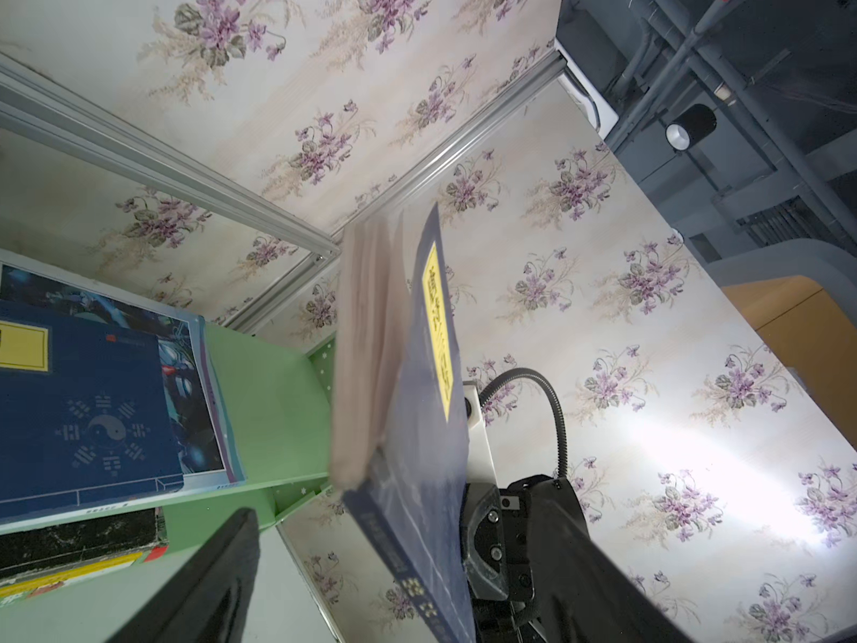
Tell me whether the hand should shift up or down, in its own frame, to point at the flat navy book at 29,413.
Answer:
Down.
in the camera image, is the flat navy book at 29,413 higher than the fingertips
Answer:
Yes.
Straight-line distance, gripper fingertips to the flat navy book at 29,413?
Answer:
26.1 centimetres.
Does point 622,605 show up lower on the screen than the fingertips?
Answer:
Yes.
